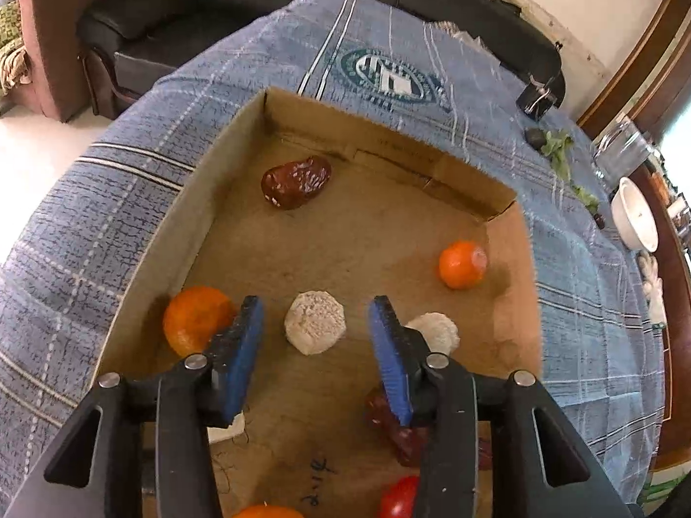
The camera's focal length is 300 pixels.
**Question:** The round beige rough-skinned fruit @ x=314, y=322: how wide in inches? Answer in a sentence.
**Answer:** A gripper closing on the round beige rough-skinned fruit @ x=314, y=322 needs an opening of about 1.0 inches.

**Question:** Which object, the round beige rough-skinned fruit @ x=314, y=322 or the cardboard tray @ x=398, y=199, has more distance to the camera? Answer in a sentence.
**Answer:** In this photo, of the round beige rough-skinned fruit @ x=314, y=322 and the cardboard tray @ x=398, y=199, the more distant one is the cardboard tray.

